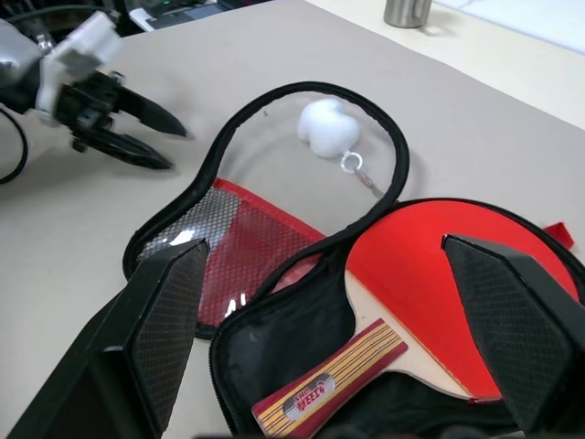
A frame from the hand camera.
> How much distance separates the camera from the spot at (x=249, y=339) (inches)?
I'd say 9.2 in.
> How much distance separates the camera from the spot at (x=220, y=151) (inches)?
I'd say 13.4 in.
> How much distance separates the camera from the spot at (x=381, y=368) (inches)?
I'd say 8.3 in.
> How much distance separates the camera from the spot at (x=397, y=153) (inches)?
I'd say 12.9 in.
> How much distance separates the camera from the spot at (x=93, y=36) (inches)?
I'd say 10.8 in.
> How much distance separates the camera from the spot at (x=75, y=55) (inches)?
I'd say 10.9 in.
